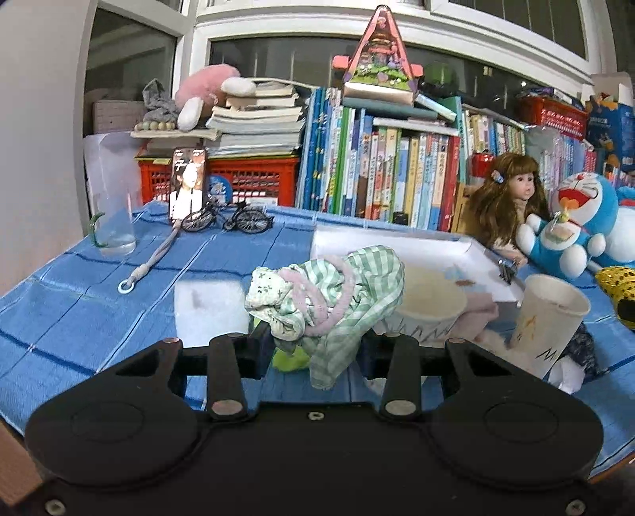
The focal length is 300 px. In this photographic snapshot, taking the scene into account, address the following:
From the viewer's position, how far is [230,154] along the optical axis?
56.5 centimetres

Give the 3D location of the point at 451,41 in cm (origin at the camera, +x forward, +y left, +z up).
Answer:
(62.4, -38.7, 59.8)

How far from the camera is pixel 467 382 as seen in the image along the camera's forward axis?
6.4 cm

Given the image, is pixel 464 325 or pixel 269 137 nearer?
pixel 464 325

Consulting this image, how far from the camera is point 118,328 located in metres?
0.25

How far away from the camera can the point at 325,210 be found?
2.133 feet

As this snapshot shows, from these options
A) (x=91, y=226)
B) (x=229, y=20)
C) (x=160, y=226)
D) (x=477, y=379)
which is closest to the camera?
(x=477, y=379)

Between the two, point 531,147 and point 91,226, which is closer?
point 91,226

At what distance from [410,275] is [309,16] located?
2.616ft

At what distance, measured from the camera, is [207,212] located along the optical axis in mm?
556

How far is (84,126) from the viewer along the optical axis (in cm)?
41.1

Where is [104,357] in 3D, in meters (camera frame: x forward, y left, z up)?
(0.211, 0.197, -0.099)

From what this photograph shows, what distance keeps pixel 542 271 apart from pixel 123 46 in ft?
3.35

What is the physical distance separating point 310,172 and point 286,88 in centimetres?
19.2

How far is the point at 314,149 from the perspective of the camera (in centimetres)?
59.9

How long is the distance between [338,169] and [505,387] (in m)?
0.61

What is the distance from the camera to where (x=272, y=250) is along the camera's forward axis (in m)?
0.47

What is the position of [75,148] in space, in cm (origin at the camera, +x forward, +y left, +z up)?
(38.2, 43.8, 18.6)

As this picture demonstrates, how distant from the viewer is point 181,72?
2.274 feet

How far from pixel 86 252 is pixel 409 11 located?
37.16 inches

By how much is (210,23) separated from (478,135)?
830 mm

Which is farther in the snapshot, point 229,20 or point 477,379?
point 229,20

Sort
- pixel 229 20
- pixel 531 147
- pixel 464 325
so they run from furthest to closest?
pixel 229 20
pixel 531 147
pixel 464 325
